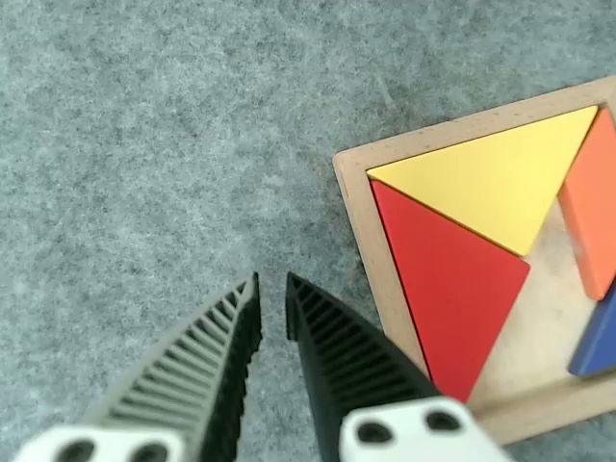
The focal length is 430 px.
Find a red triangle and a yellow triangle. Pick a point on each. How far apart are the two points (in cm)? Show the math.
Red triangle: at (463, 281), depth ≈ 16.4 cm
Yellow triangle: at (495, 183), depth ≈ 17.0 cm
Offset in the image plane ≈ 4.0 cm
Depth offset = 17.0 - 16.4 = 0.6 cm
Total distance = sqrt(offset in the image plane^2 + depth offset^2) = sqrt(4.0^2 + 0.6^2) = 4.0 cm
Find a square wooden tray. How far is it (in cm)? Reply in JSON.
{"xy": [526, 395], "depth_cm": 16.5}
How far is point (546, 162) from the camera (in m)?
0.171
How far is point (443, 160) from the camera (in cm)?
17.2
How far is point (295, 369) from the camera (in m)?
0.165
